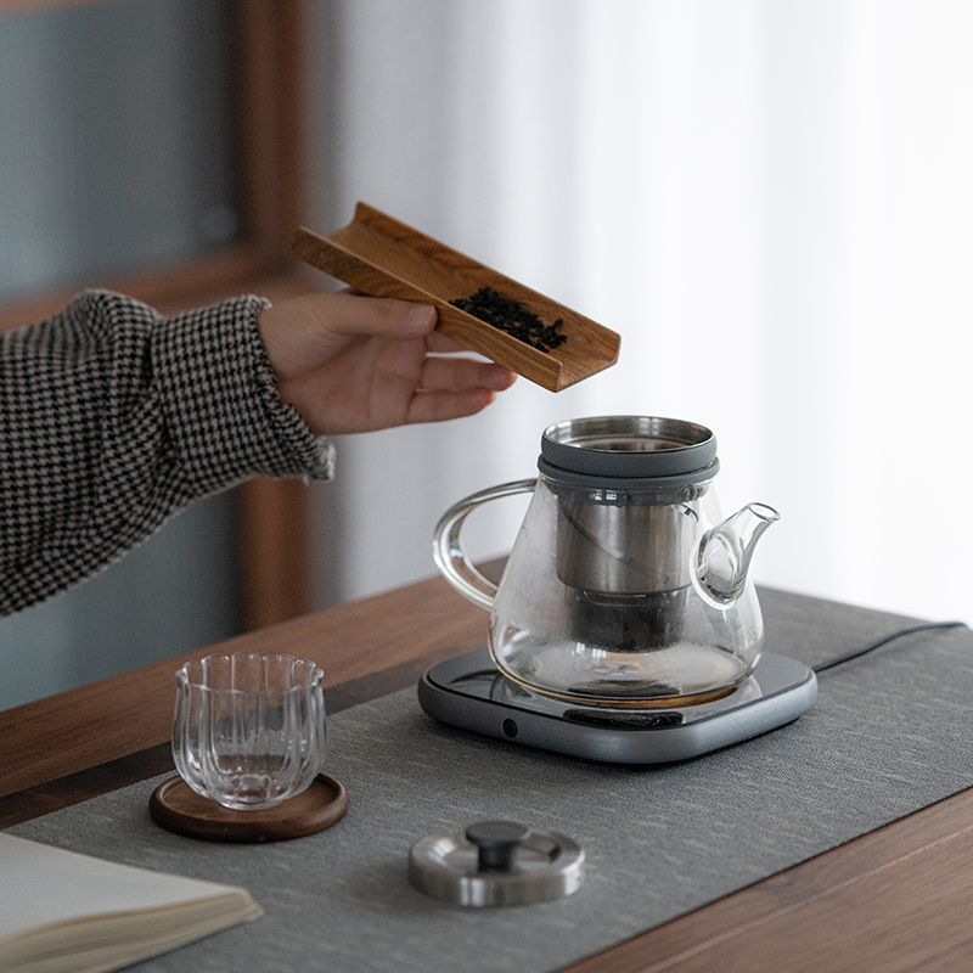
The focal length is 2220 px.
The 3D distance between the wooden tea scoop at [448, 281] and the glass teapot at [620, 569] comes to 29.8 centimeters.
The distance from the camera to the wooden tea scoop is 131.1 centimeters.
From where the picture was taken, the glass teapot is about 107.7 centimeters away.
